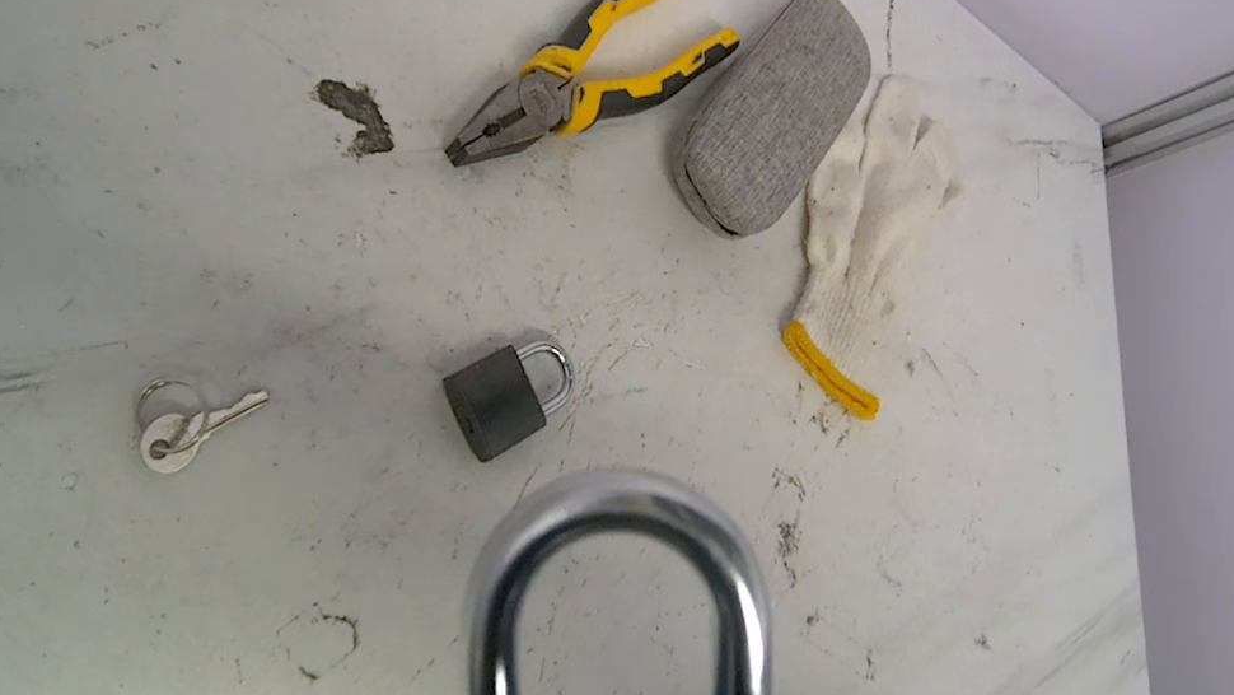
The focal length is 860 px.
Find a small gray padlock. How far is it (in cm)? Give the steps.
Position in the image: (504, 393)
Edges: (492, 352), (535, 433)
Apparent span = sqrt((535 - 492)^2 + (433 - 352)^2) = 92 px
Physical span ≈ 3.2 cm
Distance from the camera = focal length * physical span / apparent span = 860 * 3.2 / 92 = 29.9 cm
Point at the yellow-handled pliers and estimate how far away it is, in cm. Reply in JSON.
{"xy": [571, 54], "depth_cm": 35.9}
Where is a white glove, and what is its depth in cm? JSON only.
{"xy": [873, 209], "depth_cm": 47.0}
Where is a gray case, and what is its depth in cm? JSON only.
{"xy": [771, 113], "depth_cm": 39.7}
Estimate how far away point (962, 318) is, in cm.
52.5
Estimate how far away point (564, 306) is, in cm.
35.0
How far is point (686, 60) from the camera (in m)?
0.400
